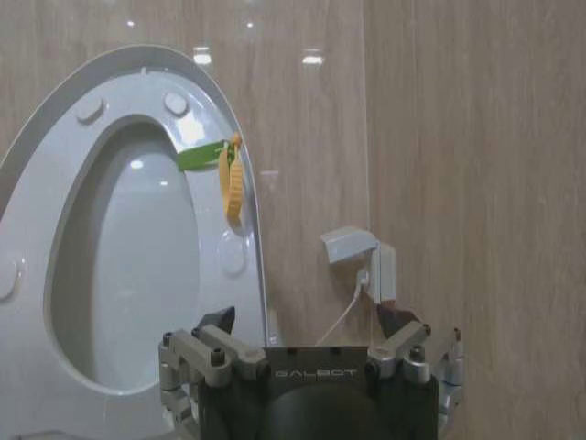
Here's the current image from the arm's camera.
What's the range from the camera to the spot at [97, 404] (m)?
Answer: 0.377
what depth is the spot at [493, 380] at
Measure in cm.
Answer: 39.8
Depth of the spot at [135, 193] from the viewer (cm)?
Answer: 48.3
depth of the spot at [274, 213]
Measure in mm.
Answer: 799
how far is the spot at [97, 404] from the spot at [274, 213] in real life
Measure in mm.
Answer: 505
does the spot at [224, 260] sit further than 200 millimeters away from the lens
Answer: Yes
